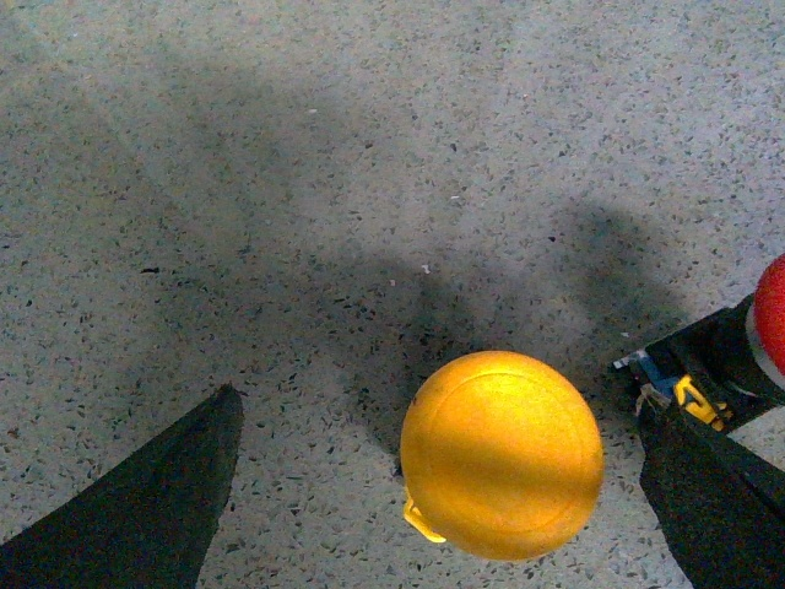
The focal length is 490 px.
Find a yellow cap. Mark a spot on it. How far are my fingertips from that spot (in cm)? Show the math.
Where the fingertips would meet: pixel (435, 404), depth ≈ 10.2 cm
Yellow cap: pixel (503, 447), depth ≈ 8.7 cm
Ahead = object depth - fingertip depth = 8.7 - 10.2 = -1.5 cm
Right of the fingertips ≈ 1.1 cm
Down from the fingertips ≈ 0.5 cm
Distance = sqrt(ahead^2 + right^2 + down^2) = sqrt((-1.5)^2 + 1.1^2 + 0.5^2) = 1.9 cm
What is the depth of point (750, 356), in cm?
11.0
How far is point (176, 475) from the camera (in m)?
0.07
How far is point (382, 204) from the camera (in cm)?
19.4
